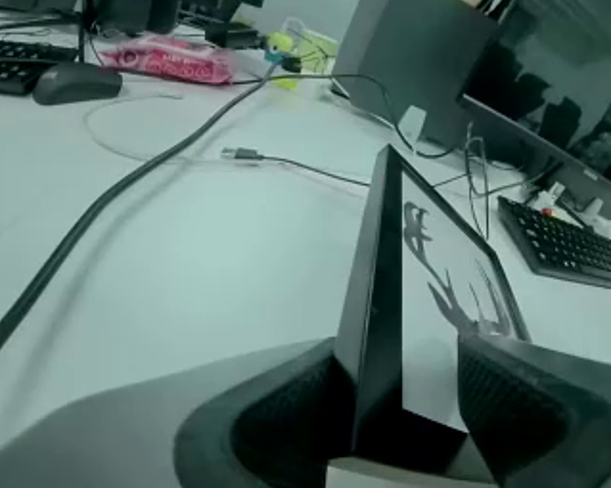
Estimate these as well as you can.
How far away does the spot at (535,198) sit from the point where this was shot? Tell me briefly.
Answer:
39.0 cm or so.
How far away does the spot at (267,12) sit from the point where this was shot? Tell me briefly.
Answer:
223.5 cm or so.
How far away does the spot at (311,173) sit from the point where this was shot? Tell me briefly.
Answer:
27.1 cm or so.
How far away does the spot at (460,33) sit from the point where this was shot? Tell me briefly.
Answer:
33.1 cm or so.
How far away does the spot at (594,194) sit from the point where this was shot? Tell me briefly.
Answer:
45.6 cm or so.
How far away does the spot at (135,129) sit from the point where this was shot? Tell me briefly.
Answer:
24.3 cm or so.
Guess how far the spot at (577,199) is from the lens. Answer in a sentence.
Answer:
I'd say 47.9 cm.
